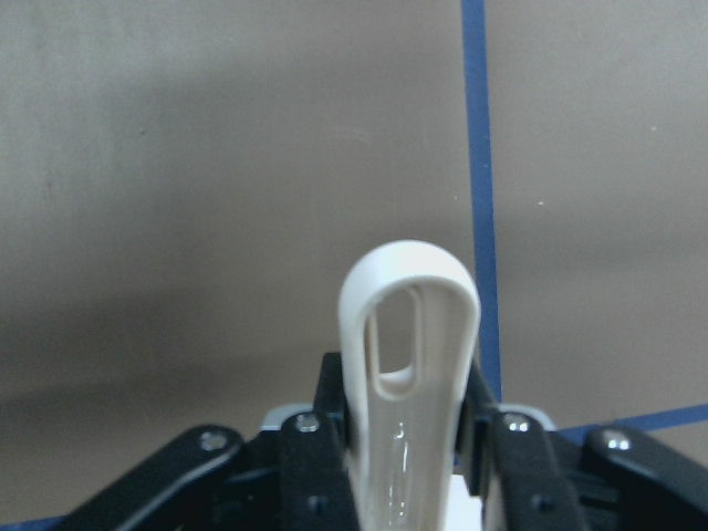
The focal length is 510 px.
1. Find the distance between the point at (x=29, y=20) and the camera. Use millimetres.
The depth is 194 millimetres.
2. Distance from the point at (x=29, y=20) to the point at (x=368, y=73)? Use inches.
Estimated: 5.2 inches.
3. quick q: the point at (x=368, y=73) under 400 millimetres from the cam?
yes
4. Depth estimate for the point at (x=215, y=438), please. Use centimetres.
About 10.2 centimetres from the camera.
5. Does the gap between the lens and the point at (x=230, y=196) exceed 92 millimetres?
yes
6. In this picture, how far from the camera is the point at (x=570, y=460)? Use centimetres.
The point at (x=570, y=460) sits about 10.7 centimetres away.
